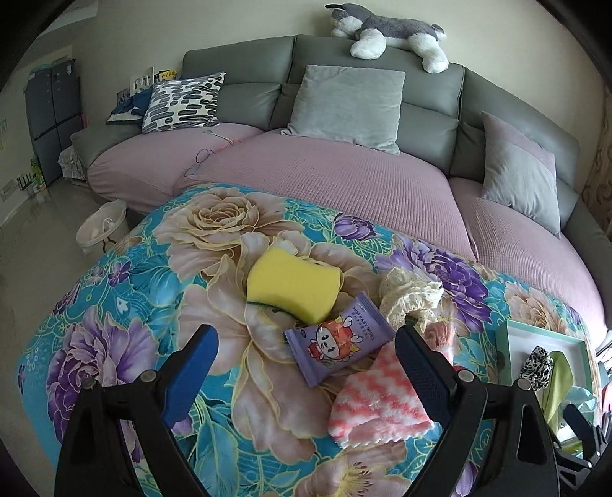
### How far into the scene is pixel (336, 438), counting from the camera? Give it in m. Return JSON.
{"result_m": 0.167}

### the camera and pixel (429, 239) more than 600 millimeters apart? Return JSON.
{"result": false}

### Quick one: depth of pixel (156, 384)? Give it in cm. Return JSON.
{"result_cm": 6.5}

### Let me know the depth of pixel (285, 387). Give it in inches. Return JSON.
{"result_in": 8.1}

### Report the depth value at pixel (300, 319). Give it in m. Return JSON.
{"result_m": 0.245}

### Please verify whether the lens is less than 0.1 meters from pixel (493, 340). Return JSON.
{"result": false}

